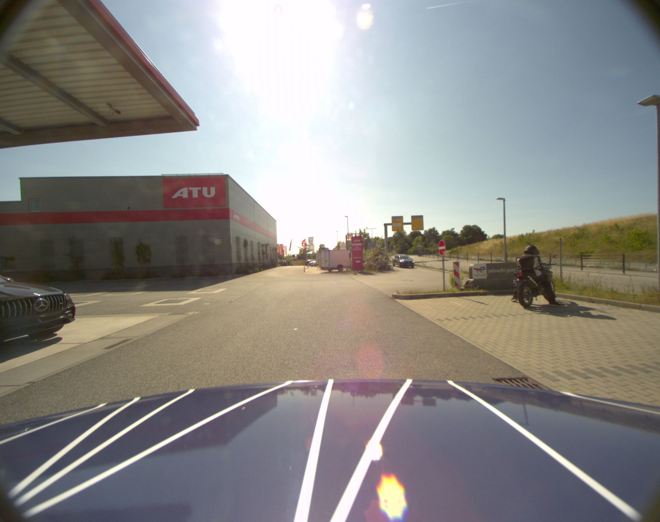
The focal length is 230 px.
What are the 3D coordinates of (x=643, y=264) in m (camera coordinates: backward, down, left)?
(-17.70, 0.07, -23.88)

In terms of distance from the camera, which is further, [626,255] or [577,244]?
[577,244]

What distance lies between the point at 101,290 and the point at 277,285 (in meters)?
10.7

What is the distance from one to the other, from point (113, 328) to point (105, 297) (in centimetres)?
753

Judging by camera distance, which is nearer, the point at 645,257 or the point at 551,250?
the point at 645,257

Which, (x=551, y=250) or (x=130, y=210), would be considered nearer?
(x=130, y=210)

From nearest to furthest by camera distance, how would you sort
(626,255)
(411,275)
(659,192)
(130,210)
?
(659,192) < (411,275) < (130,210) < (626,255)

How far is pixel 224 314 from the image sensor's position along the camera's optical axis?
742 centimetres

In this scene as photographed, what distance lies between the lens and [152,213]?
2077cm

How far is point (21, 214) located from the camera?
66.2 feet

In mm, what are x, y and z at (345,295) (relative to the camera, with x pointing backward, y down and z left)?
(-10258, 1389, -611)

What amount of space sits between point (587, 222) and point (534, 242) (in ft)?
35.0

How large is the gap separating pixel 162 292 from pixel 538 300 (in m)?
16.3

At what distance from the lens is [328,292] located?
11200 mm

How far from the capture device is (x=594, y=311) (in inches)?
238

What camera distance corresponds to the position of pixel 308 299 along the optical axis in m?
9.51

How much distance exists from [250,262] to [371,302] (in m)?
20.2

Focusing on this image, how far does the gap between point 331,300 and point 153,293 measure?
10165 mm

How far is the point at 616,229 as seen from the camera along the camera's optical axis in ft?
89.1

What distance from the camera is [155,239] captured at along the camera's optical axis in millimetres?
20838

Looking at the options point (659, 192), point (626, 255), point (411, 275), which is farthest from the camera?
point (626, 255)

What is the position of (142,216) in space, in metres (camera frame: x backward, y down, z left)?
(-20.73, -4.17, 16.86)

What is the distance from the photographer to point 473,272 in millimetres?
8786
